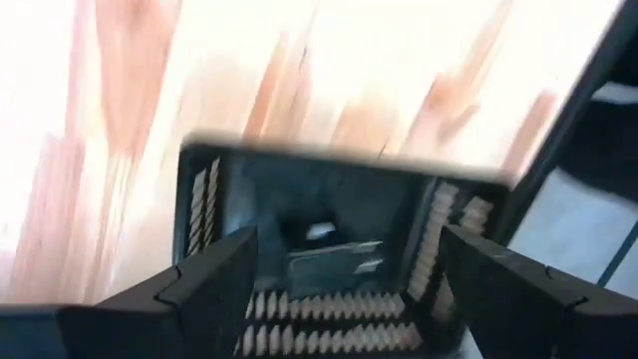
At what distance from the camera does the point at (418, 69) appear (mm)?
~183 millimeters
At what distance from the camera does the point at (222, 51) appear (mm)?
~155 millimeters
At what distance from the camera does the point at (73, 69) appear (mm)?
~142 millimeters
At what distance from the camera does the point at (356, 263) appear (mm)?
~205 millimeters
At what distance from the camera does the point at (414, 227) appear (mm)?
~211 millimeters
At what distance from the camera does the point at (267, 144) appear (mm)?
~174 millimeters
